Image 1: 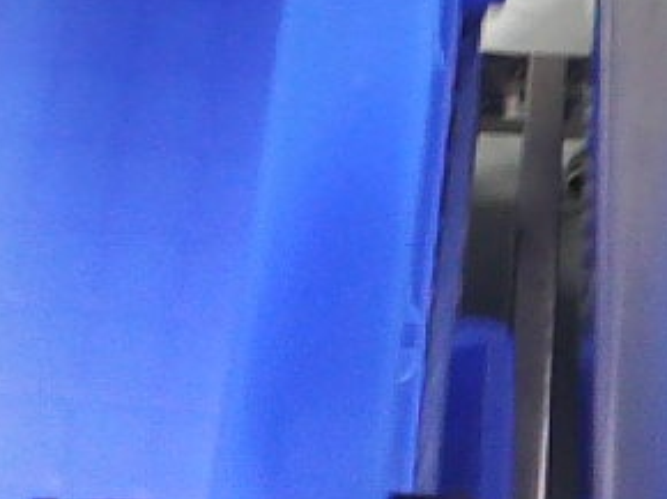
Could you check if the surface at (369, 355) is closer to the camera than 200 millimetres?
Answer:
Yep.
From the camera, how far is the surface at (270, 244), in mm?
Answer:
131 millimetres.
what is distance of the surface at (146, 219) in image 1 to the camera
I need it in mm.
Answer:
277 millimetres.
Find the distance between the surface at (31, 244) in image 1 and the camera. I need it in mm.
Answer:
275 millimetres.
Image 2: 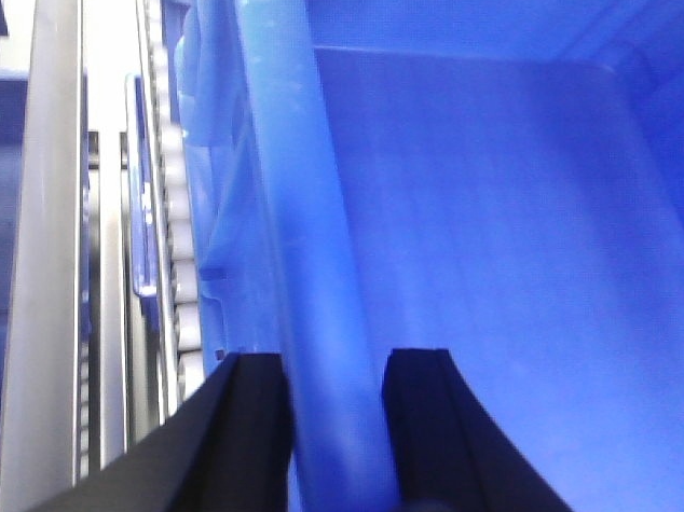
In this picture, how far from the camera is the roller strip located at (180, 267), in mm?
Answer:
392 millimetres.
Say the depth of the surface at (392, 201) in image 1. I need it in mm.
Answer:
136 millimetres.
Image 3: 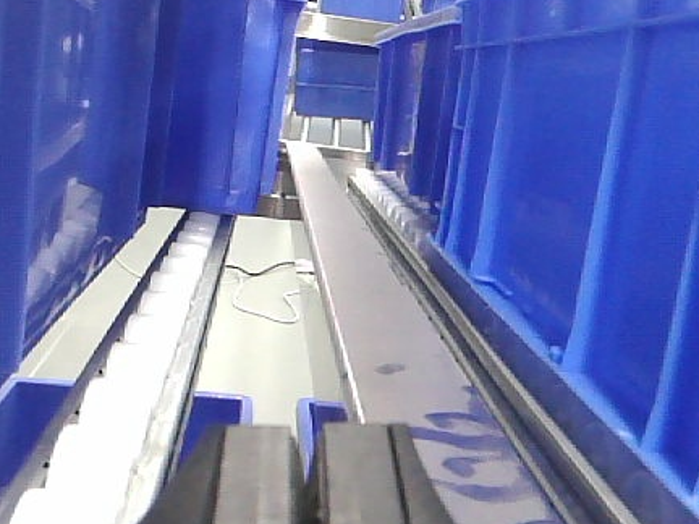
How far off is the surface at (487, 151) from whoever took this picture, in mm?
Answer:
420 millimetres.
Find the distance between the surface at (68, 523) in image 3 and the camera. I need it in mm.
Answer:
229 millimetres.
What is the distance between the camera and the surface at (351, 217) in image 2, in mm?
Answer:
306 millimetres.
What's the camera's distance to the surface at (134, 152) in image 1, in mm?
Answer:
283 millimetres.
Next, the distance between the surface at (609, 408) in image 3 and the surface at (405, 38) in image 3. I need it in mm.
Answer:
508 millimetres.
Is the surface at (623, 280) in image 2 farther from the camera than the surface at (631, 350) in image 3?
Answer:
Yep.
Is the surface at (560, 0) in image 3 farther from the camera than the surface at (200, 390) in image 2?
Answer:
Yep.
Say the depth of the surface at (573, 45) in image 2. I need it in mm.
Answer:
363 millimetres.
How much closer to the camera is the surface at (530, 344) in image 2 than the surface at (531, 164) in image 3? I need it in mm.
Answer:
69 millimetres.
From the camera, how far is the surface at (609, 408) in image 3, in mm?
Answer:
274 millimetres.
